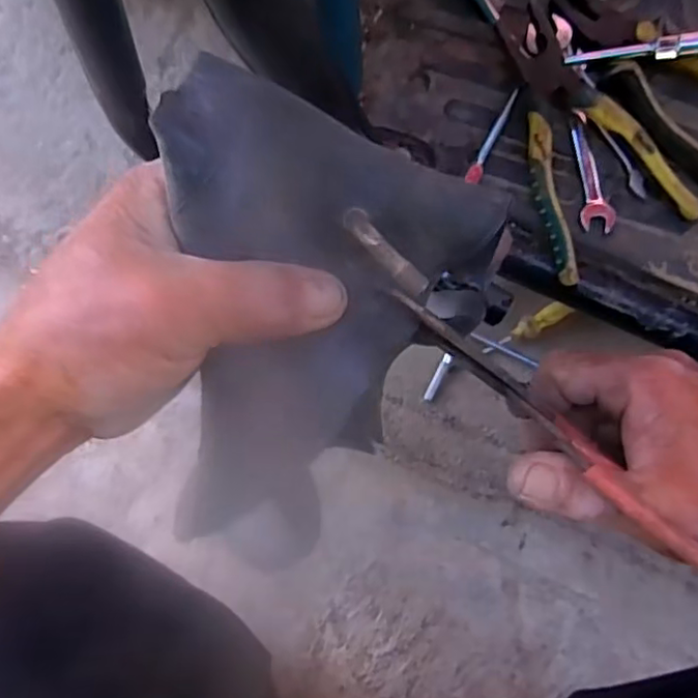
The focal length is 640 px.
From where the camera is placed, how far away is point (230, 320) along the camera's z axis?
0.671 ft

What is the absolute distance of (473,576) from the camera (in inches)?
26.46

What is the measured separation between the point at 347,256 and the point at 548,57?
34.3 cm

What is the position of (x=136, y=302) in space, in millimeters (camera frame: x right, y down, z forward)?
(-64, -14, 196)

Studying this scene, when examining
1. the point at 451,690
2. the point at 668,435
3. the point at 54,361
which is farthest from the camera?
the point at 451,690

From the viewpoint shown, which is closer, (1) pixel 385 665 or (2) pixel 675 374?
(2) pixel 675 374

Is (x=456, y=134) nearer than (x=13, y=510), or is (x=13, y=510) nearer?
(x=456, y=134)

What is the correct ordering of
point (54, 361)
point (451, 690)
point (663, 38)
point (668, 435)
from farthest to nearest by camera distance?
point (451, 690) > point (663, 38) > point (668, 435) > point (54, 361)

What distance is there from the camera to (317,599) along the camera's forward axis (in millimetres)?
654

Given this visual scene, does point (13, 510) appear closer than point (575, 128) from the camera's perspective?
No

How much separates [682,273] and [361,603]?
0.44 metres

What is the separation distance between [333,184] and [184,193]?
0.161 ft

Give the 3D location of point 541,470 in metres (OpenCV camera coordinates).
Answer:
(0.072, 0.046, 0.238)

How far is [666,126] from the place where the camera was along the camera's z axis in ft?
1.54

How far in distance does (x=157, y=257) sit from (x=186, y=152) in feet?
0.11

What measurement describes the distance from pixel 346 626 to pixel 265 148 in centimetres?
56.3

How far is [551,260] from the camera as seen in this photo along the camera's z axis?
0.47 meters

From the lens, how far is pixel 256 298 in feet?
0.68

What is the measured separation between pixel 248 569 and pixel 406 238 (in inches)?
21.04

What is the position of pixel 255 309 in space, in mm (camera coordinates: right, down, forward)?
(-30, -13, 206)

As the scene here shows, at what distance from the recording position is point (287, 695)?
2.033 ft

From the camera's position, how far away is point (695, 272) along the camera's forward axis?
471 mm

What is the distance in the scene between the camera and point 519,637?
2.145 feet
